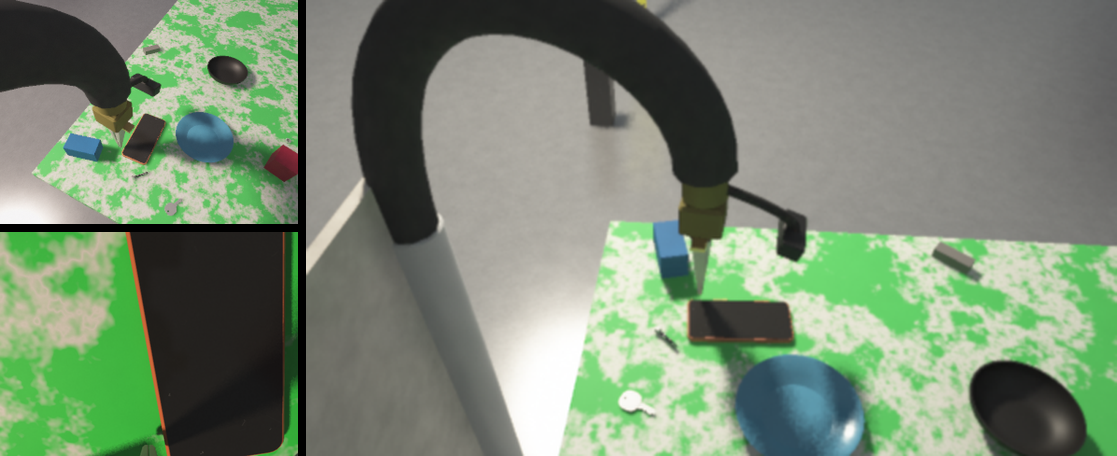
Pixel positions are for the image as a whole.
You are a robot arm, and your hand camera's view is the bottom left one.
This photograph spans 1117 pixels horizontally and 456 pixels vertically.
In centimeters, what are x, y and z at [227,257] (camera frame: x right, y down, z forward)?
(3.5, -3.9, 11.2)

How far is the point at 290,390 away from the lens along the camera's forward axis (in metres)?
0.145

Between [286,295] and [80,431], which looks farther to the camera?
[80,431]

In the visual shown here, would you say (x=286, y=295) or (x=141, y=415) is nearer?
(x=286, y=295)

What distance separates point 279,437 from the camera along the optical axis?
5.76 inches

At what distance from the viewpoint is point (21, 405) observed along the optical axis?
0.145 meters

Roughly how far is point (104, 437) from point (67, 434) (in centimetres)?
2.2

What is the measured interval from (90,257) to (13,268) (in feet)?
0.122

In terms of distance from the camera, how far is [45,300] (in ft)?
0.410

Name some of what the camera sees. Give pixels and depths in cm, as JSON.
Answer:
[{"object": "phone", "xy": [213, 328], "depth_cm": 12.3}]

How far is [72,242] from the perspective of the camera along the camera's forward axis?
0.116 metres

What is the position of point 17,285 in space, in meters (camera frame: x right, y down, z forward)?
(-0.064, -0.029, 0.122)

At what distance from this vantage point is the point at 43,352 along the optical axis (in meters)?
0.134

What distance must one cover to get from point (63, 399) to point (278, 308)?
0.124 metres

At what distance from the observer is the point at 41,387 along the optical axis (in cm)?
14.1

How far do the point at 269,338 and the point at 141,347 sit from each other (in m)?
0.065

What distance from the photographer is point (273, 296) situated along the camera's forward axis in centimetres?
11.8
